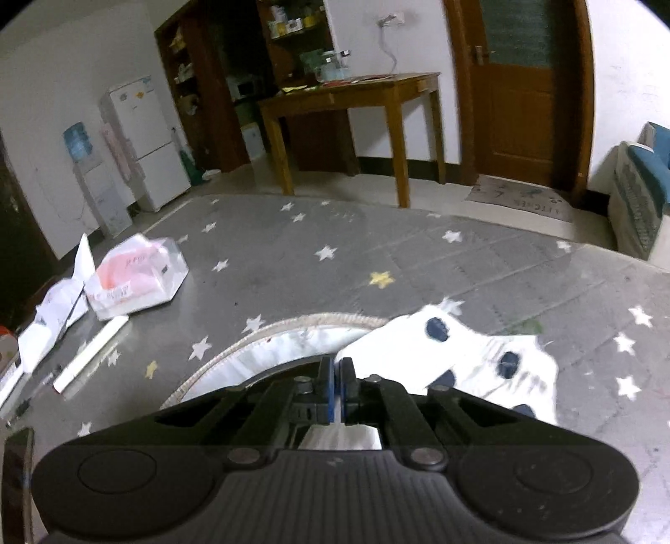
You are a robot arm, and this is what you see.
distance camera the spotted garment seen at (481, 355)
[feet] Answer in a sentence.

The depth of the spotted garment seen at (481, 355) is 0.6 feet.

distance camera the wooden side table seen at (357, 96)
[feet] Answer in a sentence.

The depth of the wooden side table seen at (357, 96) is 3.7 feet.

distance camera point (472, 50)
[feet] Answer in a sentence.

The depth of point (472, 50) is 4.5 feet.

